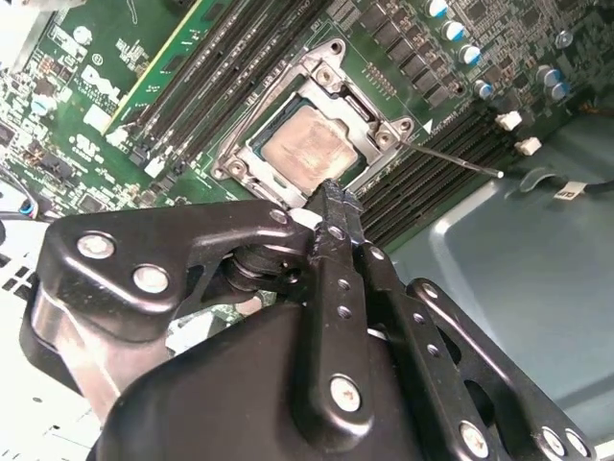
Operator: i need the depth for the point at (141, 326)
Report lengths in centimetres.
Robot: 6.6
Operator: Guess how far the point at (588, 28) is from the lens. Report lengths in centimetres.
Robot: 18.3
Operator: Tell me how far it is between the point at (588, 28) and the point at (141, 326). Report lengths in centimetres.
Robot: 23.3
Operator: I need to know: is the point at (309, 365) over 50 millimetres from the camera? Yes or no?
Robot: yes
